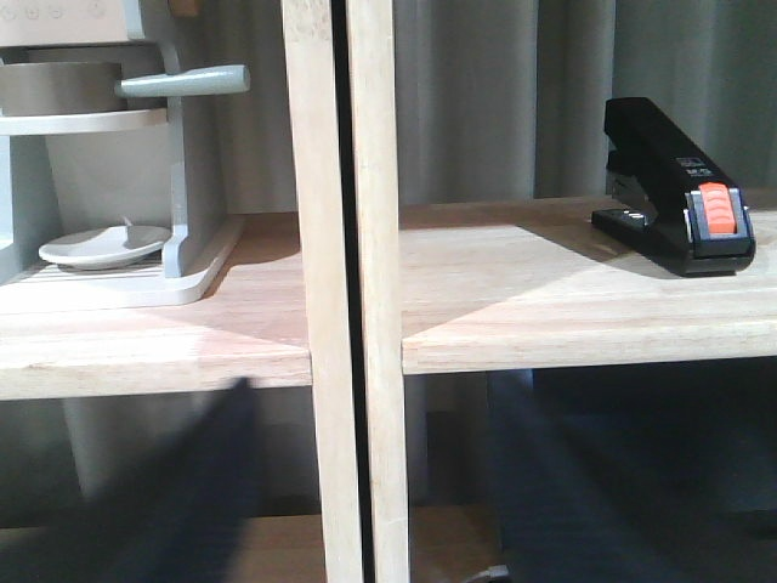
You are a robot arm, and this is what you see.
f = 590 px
Input: Let's figure out how wide the stapler at pixel column 676, row 202 is. Answer in meters. Use a full sentence.
Output: The span of the stapler at pixel column 676, row 202 from edge to edge is 0.070 metres.
Input: Depth to the stapler at pixel column 676, row 202, please. Answer in meters. Use a full sentence.
Output: The stapler at pixel column 676, row 202 appears at a camera distance of 0.338 metres.
